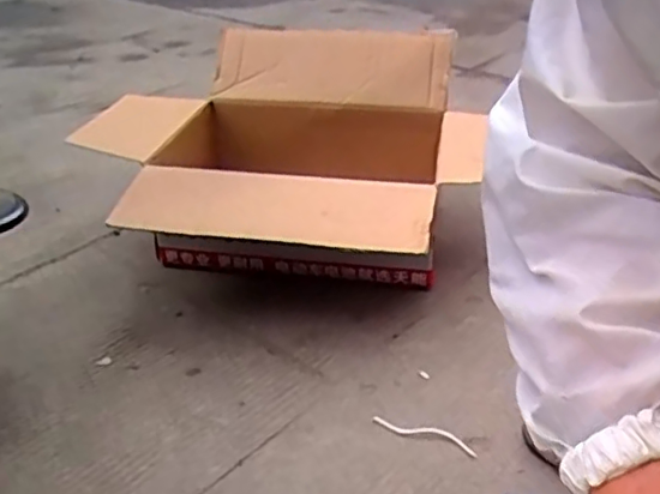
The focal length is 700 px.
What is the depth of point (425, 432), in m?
0.58
